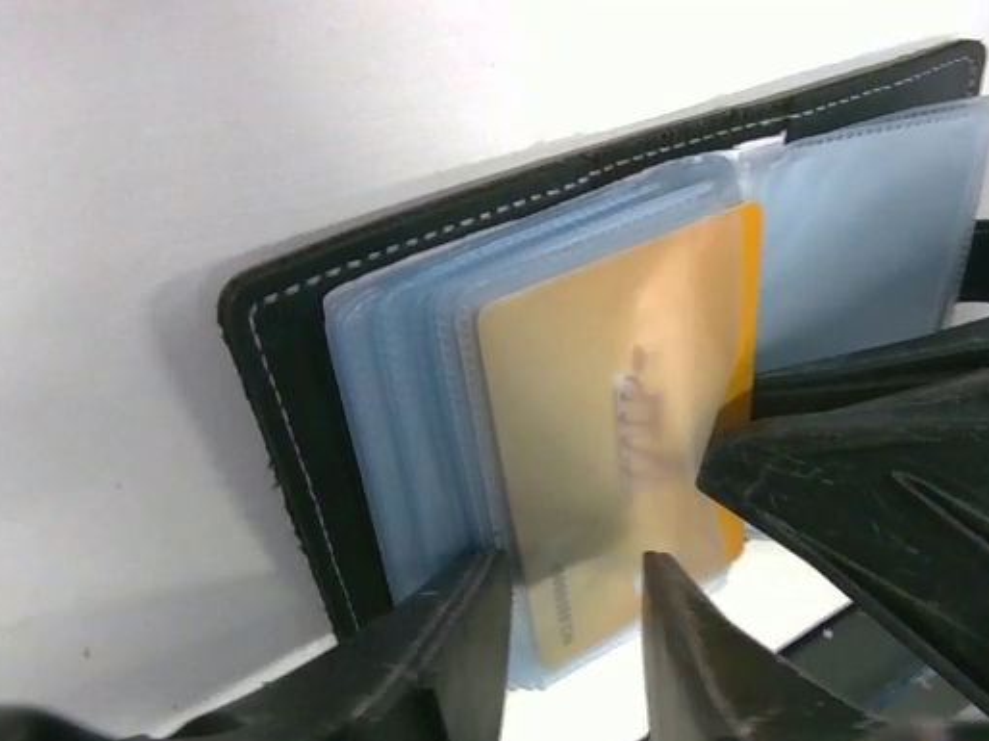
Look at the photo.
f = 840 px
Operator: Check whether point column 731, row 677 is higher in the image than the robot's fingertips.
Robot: no
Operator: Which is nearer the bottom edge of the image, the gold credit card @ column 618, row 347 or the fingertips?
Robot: the fingertips
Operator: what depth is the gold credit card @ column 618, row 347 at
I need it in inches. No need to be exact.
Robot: 5
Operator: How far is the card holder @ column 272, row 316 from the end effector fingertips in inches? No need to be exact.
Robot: 3
